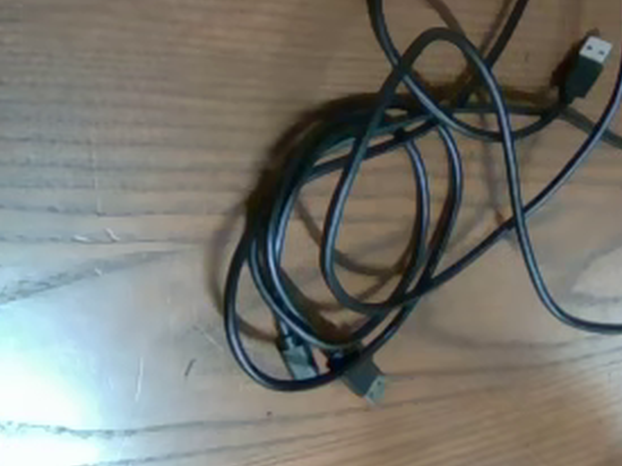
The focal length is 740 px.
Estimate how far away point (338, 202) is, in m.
0.28
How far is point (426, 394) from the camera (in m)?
0.35
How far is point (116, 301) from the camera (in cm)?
26.1
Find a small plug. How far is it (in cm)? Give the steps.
Position in the image: (580, 68)
Opposite edges: (561, 93), (607, 43)
Size in the image = √((607 − 561)² + (93 − 43)²) = 68 px
Real size ≈ 3.2 cm
Depth = focal length × real size / size in the image = 740 × 3.2 / 68 = 34.8 cm
